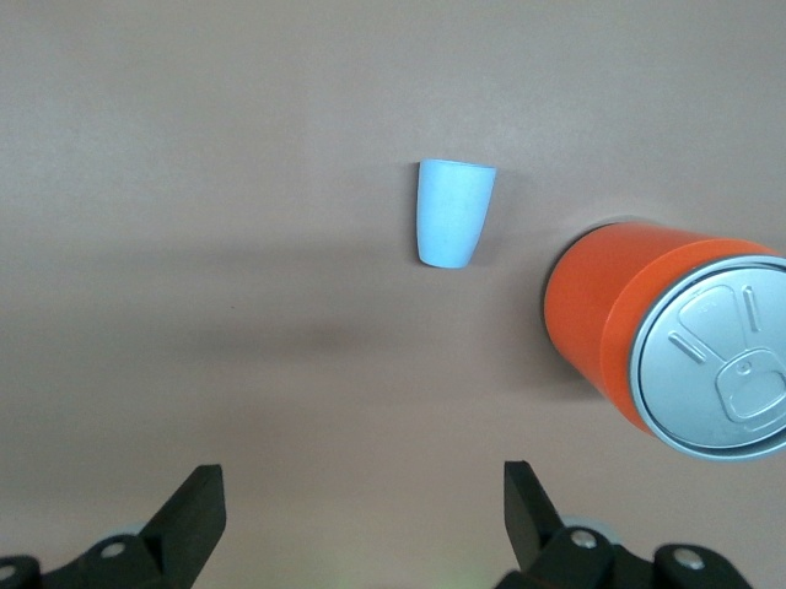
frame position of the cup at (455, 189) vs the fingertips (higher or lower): higher
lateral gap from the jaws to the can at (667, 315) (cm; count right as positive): 21
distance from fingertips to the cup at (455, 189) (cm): 34
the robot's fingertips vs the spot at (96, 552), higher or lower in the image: higher
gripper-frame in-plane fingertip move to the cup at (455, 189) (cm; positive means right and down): 7, -13
